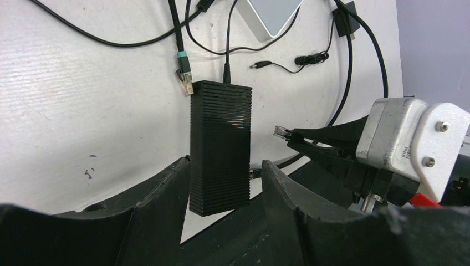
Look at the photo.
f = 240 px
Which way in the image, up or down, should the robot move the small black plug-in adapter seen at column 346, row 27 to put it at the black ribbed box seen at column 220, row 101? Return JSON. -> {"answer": "down"}
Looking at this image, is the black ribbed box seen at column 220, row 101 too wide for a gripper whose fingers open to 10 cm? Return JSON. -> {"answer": false}
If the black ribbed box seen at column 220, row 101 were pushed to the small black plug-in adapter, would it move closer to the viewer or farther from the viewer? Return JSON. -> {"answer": "farther"}
